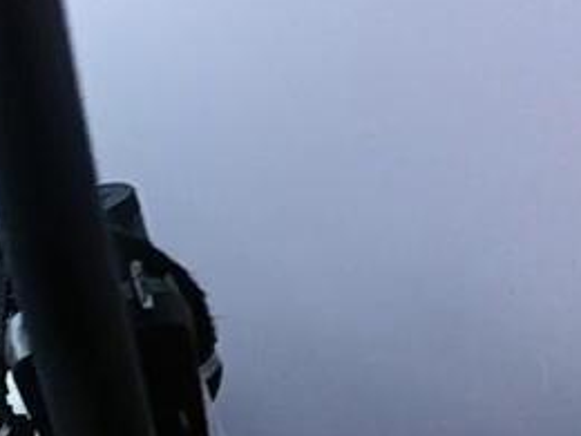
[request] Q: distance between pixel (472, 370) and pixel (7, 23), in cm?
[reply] 65.7 centimetres
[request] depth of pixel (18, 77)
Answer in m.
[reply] 0.068 metres
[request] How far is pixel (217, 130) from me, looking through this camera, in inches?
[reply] 23.9 inches
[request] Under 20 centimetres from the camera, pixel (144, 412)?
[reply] Yes
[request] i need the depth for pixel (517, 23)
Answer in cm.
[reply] 61.4 centimetres
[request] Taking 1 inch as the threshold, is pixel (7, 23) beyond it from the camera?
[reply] Yes
